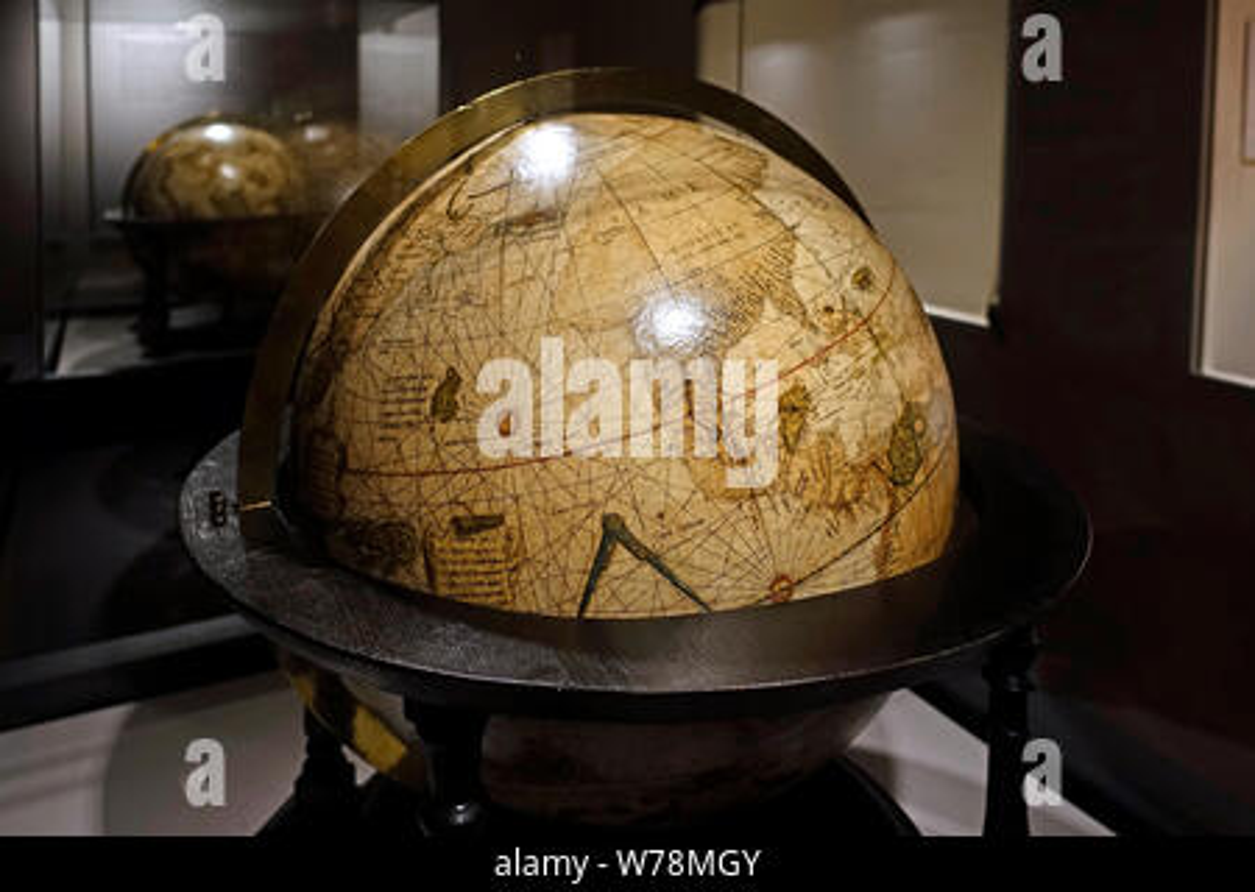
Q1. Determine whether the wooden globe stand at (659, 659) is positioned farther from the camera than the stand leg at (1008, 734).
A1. No.

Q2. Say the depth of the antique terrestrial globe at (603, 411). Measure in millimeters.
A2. 968mm.

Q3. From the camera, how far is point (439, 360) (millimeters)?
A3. 998mm.

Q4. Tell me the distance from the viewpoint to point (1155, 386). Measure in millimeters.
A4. 1536mm.

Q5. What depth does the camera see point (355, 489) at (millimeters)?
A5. 1027mm.

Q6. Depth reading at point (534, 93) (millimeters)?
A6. 1065mm.

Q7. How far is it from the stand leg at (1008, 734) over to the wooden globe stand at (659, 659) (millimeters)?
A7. 330mm.

